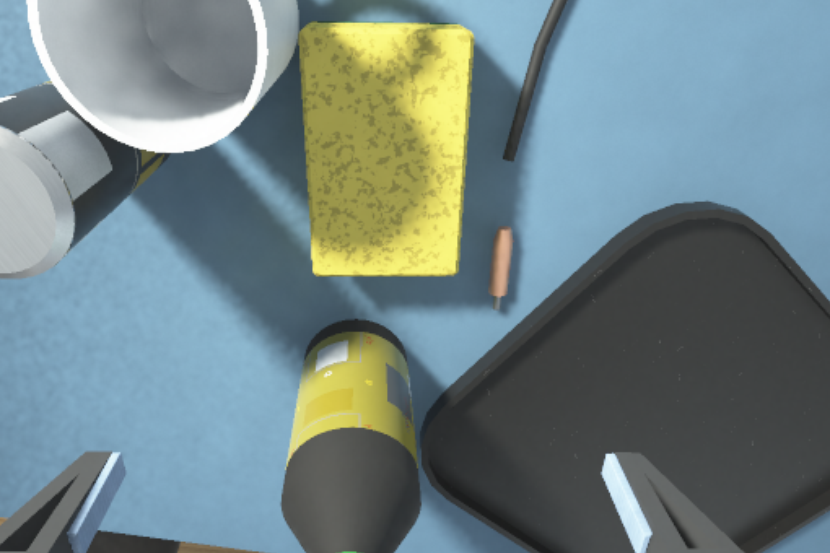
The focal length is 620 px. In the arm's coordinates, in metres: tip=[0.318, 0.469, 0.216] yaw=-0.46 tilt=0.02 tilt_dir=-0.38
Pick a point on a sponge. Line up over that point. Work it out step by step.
Sponge: at (386, 145)
Going straight down, the gripper lands at: (367, 170)
Offset right in the picture ≈ 0.009 m
Offset up in the picture ≈ 0.011 m
Picture right, in the arm's axes = (cos(yaw), sin(yaw)) = (cos(-0.46), sin(-0.46)) = (0.896, -0.444)
Picture up, in the arm's axes = (-sin(yaw), cos(yaw)) = (0.444, 0.896)
Move = offset right · picture right + offset up · picture up = 0.009 · (0.896, -0.444) + 0.011 · (0.444, 0.896) = (0.013, 0.006) m
Goal = tip + move = (0.318, 0.469) + (0.013, 0.006) = (0.331, 0.475) m
Length of the move = √(0.013² + 0.006²) = 0.014 m
Lined up before the move (within 0.02 m)? 0.014 < 0.02, so yes
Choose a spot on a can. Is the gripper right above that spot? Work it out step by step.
Can: at (15, 182)
Going straight down, the gripper lands at: (367, 170)
Offset right in the picture ≈ -0.108 m
Offset up in the picture ≈ 0.021 m
Picture right, in the arm's axes = (cos(yaw), sin(yaw)) = (cos(-0.46), sin(-0.46)) = (0.896, -0.444)
Picture up, in the arm's axes = (-sin(yaw), cos(yaw)) = (0.444, 0.896)
Move = offset right · picture right + offset up · picture up = -0.108 · (0.896, -0.444) + 0.021 · (0.444, 0.896) = (-0.087, 0.067) m
Goal = tip + move = (0.318, 0.469) + (-0.087, 0.067) = (0.231, 0.536) m
Length of the move = √((-0.087)² + 0.067²) = 0.110 m
Lined up (within 0.02 m)? 0.110 ≥ 0.02, so no
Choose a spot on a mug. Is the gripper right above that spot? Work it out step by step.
Mug: at (165, 33)
Going straight down, the gripper lands at: (367, 170)
Offset right in the picture ≈ -0.093 m
Offset up in the picture ≈ 0.052 m
Picture right, in the arm's axes = (cos(yaw), sin(yaw)) = (cos(-0.46), sin(-0.46)) = (0.896, -0.444)
Picture up, in the arm's axes = (-sin(yaw), cos(yaw)) = (0.444, 0.896)
Move = offset right · picture right + offset up · picture up = -0.093 · (0.896, -0.444) + 0.052 · (0.444, 0.896) = (-0.060, 0.088) m
Goal = tip + move = (0.318, 0.469) + (-0.060, 0.088) = (0.258, 0.557) m
Length of the move = √((-0.060)² + 0.088²) = 0.107 m
Lined up (within 0.02 m)? 0.107 ≥ 0.02, so no
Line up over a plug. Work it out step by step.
Plug: at (500, 265)
Going straight down, the gripper lands at: (367, 170)
Offset right in the picture ≈ 0.074 m
Offset up in the picture ≈ -0.060 m
Picture right, in the arm's axes = (cos(yaw), sin(yaw)) = (cos(-0.46), sin(-0.46)) = (0.896, -0.444)
Picture up, in the arm's axes = (-sin(yaw), cos(yaw)) = (0.444, 0.896)
Move = offset right · picture right + offset up · picture up = 0.074 · (0.896, -0.444) + (-0.060) · (0.444, 0.896) = (0.040, -0.087) m
Goal = tip + move = (0.318, 0.469) + (0.040, -0.087) = (0.358, 0.382) m
Length of the move = √(0.040² + (-0.087)²) = 0.096 m
Lined up before the move (within 0.02 m)? 0.096 ≥ 0.02, so no
